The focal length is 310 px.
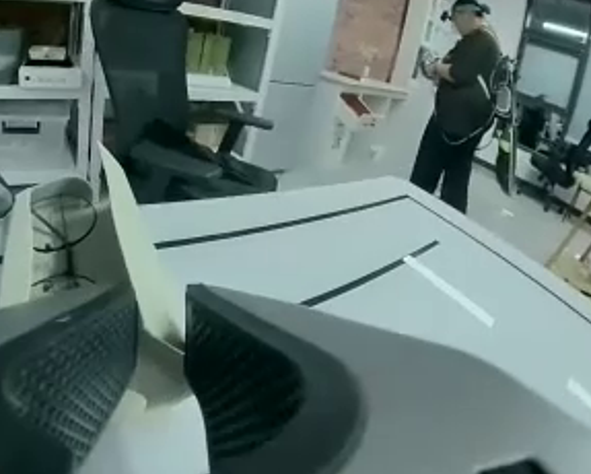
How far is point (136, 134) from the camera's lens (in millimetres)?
843

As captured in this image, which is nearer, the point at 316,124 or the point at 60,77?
the point at 60,77

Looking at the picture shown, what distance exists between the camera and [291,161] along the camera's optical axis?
2.253m

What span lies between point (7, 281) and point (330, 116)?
2.555 m

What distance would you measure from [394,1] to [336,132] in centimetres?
190.8

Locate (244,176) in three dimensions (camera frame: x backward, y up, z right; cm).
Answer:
(-110.2, 21.1, -17.6)

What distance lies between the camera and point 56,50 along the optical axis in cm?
83.7

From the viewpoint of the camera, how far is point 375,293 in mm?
251

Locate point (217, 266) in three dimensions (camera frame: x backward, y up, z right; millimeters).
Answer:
(-216, -22, -52)

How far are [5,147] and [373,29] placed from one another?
3479 mm

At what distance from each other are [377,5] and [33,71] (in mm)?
3334

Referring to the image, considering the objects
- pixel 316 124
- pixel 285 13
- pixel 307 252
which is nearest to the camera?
pixel 307 252

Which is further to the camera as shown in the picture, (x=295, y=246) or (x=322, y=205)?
(x=322, y=205)

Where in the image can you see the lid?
(134, 242)

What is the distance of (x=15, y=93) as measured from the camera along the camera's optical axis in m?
0.758

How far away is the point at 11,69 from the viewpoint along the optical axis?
0.733 metres

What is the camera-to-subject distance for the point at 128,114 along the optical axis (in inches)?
30.60

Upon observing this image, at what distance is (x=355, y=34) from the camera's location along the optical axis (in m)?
2.789
